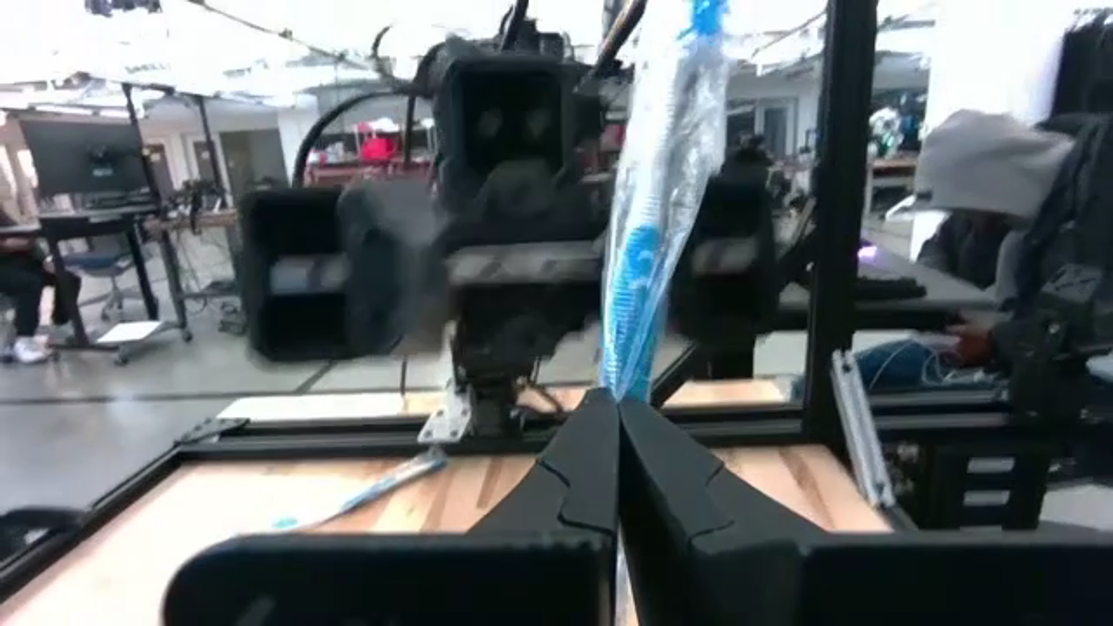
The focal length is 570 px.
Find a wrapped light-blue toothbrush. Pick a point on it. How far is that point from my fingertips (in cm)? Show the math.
Where the fingertips would meet: pixel (613, 417), depth ≈ 11.0 cm
Wrapped light-blue toothbrush: pixel (658, 192), depth ≈ 11.5 cm
Forward = object depth - fingertip depth = 11.5 - 11.0 = 0.5 cm
Right of the fingertips ≈ 1.0 cm
Down from the fingertips ≈ -4.5 cm
Total distance = √(forward² + right² + down²) = √(0.5² + 1.0² + (-4.5)²) = 4.6 cm
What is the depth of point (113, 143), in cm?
365.8
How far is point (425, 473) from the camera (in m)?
0.601
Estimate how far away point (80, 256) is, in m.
4.142
